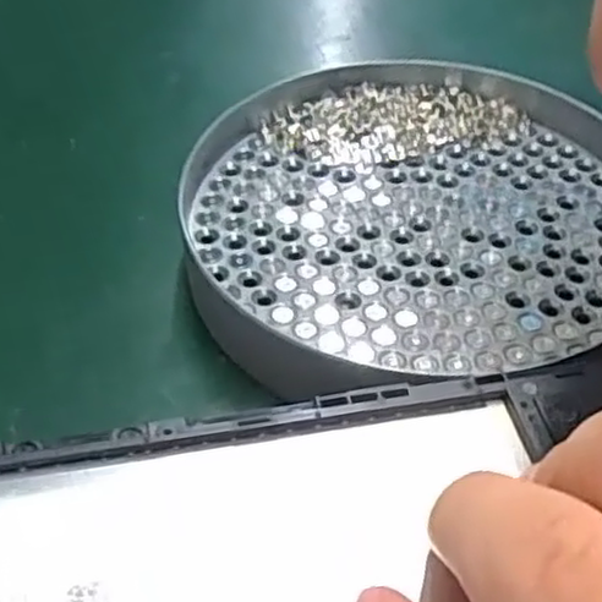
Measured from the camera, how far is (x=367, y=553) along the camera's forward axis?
0.143 m

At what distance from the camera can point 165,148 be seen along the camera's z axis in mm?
252

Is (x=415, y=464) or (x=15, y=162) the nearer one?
(x=415, y=464)

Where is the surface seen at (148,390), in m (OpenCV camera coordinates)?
(-0.033, 0.020, 0.193)

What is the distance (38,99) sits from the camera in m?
0.271

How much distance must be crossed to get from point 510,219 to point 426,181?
0.94 inches

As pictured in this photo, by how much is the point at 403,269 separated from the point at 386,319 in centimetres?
1.7

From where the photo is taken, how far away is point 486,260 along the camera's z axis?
0.207 metres

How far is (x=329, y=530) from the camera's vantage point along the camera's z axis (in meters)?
0.146

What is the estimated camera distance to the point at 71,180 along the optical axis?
24.5 centimetres

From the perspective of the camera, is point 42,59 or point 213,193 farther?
point 42,59

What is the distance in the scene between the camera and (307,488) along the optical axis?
151 millimetres

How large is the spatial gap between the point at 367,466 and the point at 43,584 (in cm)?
5.7

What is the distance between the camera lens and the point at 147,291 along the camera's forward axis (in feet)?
0.703

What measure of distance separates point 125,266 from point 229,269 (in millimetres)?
33

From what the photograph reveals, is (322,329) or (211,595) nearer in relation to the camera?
(211,595)

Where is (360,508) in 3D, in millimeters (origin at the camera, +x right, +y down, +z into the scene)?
(10, 35, 149)

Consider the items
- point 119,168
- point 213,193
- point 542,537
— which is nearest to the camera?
point 542,537

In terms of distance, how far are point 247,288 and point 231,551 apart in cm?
7.1

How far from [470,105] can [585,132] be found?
0.032 m

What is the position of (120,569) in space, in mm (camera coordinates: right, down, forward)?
(-29, 42, 138)

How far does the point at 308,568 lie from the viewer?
0.463 feet

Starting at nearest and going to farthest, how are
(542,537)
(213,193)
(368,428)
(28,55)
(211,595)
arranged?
(542,537) < (211,595) < (368,428) < (213,193) < (28,55)
